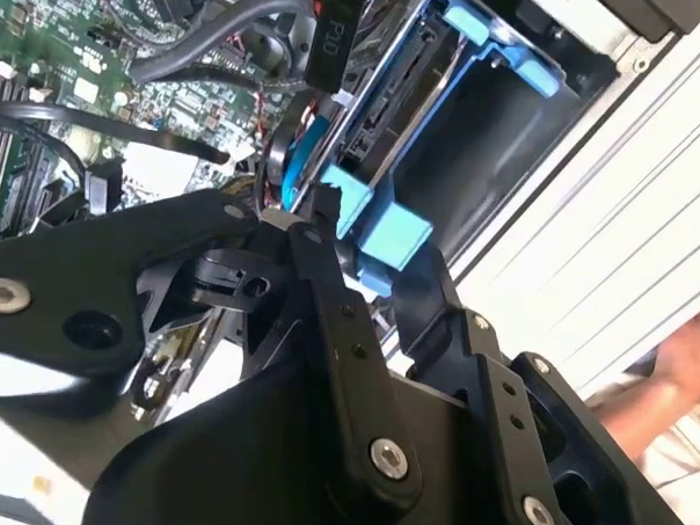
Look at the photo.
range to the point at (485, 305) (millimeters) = 401
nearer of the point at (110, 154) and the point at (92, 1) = point at (92, 1)
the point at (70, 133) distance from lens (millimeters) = 314
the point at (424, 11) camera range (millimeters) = 156
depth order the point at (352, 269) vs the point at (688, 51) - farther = point at (688, 51)
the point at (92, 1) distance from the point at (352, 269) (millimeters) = 235
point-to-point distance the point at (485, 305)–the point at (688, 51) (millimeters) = 230
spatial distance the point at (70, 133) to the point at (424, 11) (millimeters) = 270
